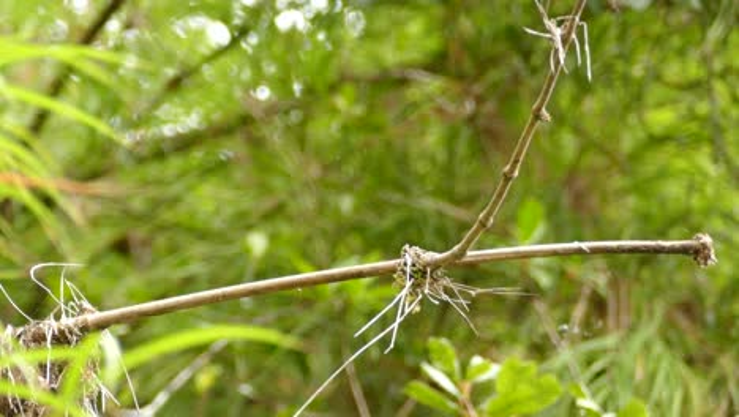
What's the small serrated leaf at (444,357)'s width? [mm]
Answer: Maybe 17mm.
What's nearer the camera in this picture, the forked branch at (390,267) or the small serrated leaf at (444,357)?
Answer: The forked branch sits closer.
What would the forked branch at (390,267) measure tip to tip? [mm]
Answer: Probably 290mm.
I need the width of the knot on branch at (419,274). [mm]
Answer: 24mm
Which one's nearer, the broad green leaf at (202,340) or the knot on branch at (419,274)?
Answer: Pretty sure it's the broad green leaf.
